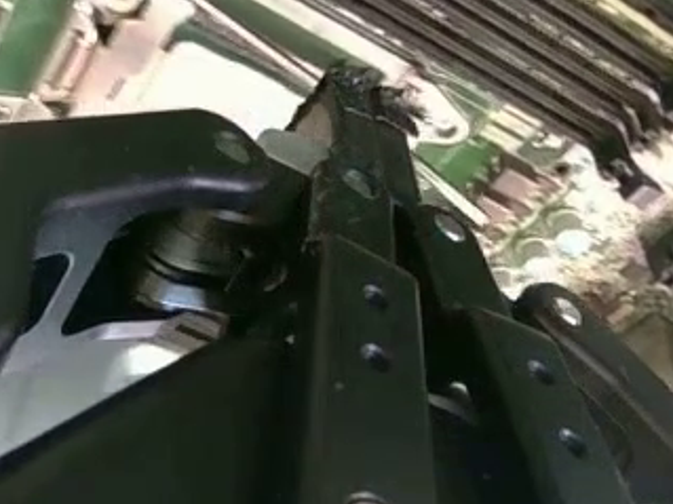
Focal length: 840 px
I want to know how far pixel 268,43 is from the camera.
roughly 18cm
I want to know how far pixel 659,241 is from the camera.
roughly 23cm
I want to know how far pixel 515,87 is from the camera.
roughly 19cm
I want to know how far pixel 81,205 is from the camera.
roughly 9cm
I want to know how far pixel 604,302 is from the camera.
roughly 24cm
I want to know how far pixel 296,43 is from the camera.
roughly 18cm
